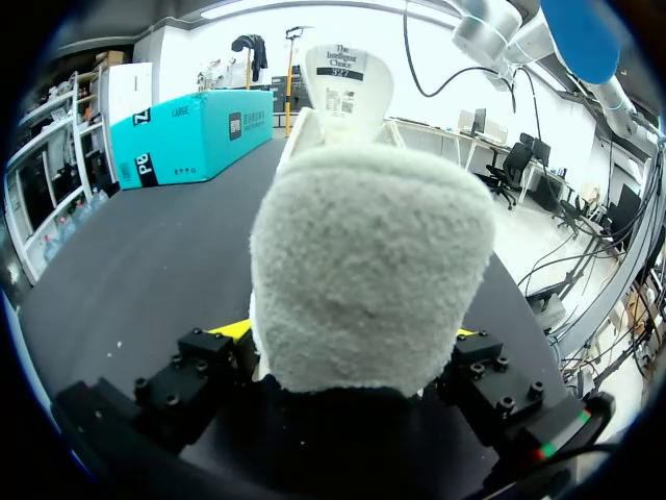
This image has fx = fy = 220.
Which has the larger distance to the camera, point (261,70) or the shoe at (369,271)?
Point (261,70)

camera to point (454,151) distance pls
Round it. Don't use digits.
Two hundred eighty-one centimetres

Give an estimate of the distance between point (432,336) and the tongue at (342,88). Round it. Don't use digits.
Sixteen centimetres

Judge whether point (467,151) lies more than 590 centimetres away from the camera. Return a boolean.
False

